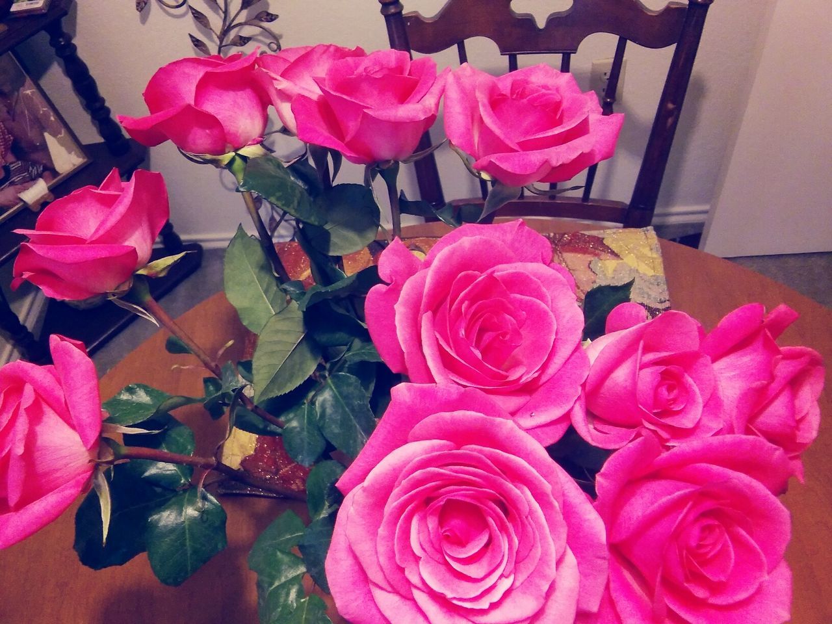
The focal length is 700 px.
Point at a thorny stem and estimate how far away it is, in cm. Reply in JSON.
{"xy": [207, 466], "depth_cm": 35.0}
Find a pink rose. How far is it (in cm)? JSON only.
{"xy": [485, 321], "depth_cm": 28.8}
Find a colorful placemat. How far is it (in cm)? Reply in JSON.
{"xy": [567, 250], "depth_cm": 64.5}
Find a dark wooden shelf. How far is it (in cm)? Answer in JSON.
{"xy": [110, 312], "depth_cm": 129.0}
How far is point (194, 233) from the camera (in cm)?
138.5
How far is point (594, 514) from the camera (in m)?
0.257
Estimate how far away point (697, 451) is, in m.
0.259
